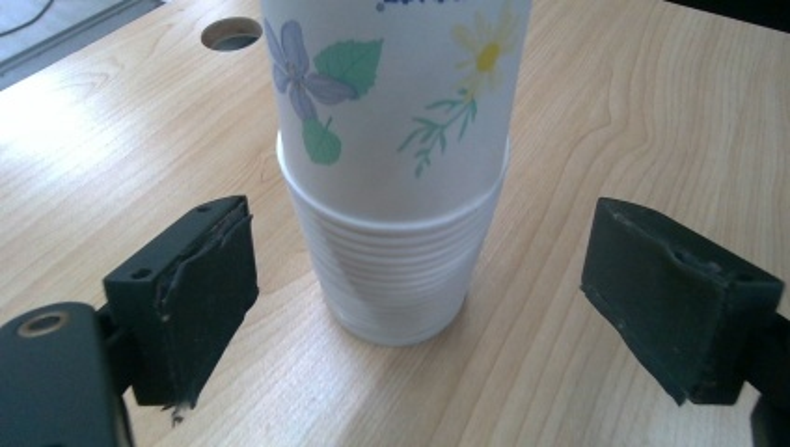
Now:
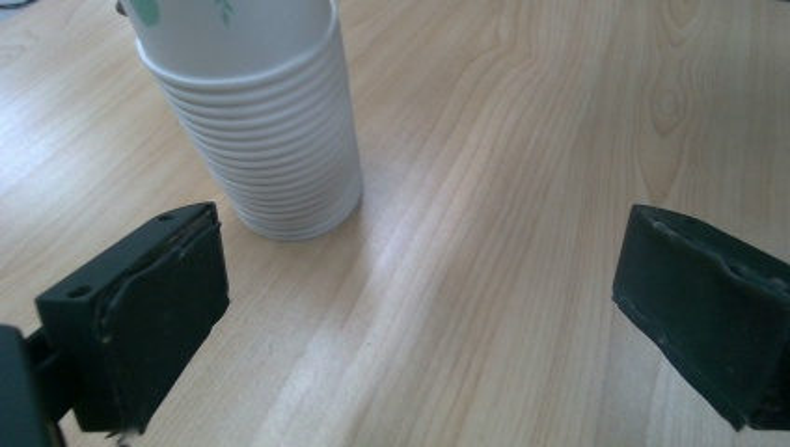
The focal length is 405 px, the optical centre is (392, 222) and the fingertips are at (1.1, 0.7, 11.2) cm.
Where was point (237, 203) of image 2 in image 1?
[335, 303]
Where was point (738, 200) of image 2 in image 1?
out of view
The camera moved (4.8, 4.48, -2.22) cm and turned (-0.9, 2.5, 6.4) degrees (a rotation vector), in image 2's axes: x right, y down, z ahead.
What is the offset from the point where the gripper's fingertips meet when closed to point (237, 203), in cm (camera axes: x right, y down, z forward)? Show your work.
Match in image 1: (335, 303)
Lens distortion: small
Without the rotation = (335, 303) rotated by (0.9, -2.5, -6.4) degrees = (326, 304)
Parallax in y = 304 − 203 = 101 px
Pixels from centre = 304 − 222 = 82 px
Depth = (focal length × move down − pixels from centre × move ahead) / parallax = (405 × 4.48 − 82 × (-2.22)) / 101 = (1814.4 − (-182.04)) / 101 = 1996.44 / 101 = 19.8 cm
Right of the camera = (x − centre x) × depth / focal length = (237 − 392) × 19.8 / 405 = -7.6 cm
Down from the camera = (y − centre y) × depth / focal length = (203 − 222) × 19.8 / 405 = -0.9 cm
Offset = (right, down, depth) − fingertips = (-7.6, -0.9, 19.8) − (1.1, 0.7, 11.2) = (-8.7, -1.6, 8.6) cm
Is that point where the fingertips would close? no
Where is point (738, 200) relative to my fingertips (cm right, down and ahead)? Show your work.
Match in image 1: out of view, so can't triangulate
Estimated depth ≈ 21.9 cm
Right of the camera ≈ 18.9 cm
Down from the camera ≈ -1.2 cm
Offset = (right, down, depth) − fingertips = (18.9, -1.2, 21.9) − (1.1, 0.7, 11.2) = (17.8, -1.9, 10.7) cm
Is that point where the fingertips would close? no
